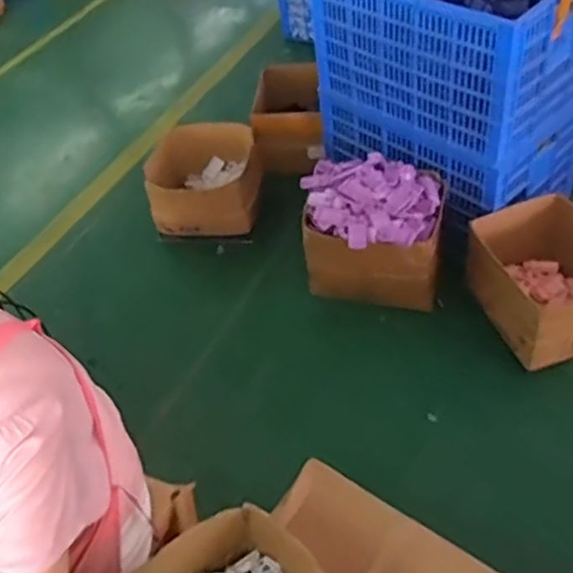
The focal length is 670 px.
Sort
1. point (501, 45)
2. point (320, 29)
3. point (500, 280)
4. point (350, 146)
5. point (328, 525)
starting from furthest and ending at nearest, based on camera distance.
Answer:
point (350, 146) > point (320, 29) > point (500, 280) > point (501, 45) > point (328, 525)

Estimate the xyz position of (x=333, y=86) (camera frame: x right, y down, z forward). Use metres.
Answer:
(0.132, -0.556, 1.825)

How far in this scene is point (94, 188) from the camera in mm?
2173

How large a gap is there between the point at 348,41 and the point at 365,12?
113 mm

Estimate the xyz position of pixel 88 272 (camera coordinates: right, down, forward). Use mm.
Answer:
(-555, -38, 1849)

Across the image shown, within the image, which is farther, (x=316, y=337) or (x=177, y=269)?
(x=177, y=269)

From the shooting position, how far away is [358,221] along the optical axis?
64.78 inches

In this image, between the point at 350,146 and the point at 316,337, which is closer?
the point at 316,337

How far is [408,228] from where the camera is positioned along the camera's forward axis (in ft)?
5.36

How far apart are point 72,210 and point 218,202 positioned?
0.55 meters

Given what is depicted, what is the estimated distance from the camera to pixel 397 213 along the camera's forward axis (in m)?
1.65

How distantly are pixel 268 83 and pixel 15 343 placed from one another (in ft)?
5.10

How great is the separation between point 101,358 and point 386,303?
0.78 metres

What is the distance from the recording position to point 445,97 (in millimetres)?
1582

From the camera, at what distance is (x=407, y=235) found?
163.1cm

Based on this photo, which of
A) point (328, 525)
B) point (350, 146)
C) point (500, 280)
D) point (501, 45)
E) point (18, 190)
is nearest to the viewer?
point (328, 525)

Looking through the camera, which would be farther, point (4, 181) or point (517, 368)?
point (4, 181)

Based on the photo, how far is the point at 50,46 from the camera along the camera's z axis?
2.62 m

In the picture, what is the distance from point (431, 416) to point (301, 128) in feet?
3.06

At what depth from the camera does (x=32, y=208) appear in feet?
7.87

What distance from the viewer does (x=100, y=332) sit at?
1.82 meters

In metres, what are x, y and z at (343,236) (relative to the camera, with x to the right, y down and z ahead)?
(0.140, -0.124, 1.645)

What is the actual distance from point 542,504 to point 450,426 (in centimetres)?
23.5
